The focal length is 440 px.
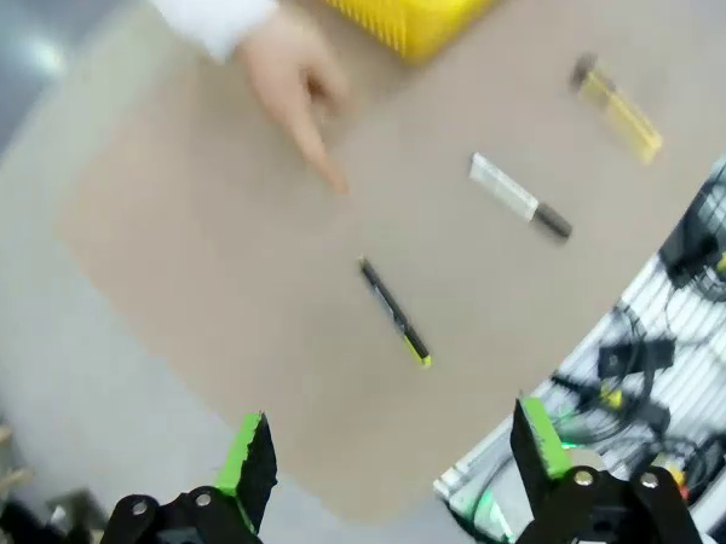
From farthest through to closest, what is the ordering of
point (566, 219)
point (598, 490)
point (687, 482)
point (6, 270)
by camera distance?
point (6, 270) → point (687, 482) → point (566, 219) → point (598, 490)

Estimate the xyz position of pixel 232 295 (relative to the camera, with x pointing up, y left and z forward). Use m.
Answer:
(-0.025, 0.142, 0.465)

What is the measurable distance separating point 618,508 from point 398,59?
0.47 meters

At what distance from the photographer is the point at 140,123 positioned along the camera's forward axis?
1.501 ft

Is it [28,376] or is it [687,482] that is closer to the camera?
[687,482]

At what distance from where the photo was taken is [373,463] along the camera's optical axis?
1.558ft

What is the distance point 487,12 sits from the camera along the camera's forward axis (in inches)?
17.30

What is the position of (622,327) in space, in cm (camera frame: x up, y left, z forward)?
(-8.1, -39.4, 58.2)

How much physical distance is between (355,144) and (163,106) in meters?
0.23

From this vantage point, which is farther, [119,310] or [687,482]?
[687,482]

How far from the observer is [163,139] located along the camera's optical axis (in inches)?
18.01

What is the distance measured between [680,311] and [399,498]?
0.54 metres

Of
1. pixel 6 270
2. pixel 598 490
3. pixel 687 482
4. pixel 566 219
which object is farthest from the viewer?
pixel 6 270

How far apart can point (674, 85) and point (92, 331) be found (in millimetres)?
1711

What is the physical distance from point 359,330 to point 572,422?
15.29 inches

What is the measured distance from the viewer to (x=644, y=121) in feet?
1.43

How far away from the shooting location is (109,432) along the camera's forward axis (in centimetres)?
138.3

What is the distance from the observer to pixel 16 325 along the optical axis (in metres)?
1.37

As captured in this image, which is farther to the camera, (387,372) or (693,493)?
(693,493)

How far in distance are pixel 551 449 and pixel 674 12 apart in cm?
65.6

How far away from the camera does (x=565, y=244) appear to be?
44.9 cm

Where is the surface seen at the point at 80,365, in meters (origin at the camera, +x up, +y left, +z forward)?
(-0.341, 1.046, 1.364)

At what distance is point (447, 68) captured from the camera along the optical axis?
0.44 m
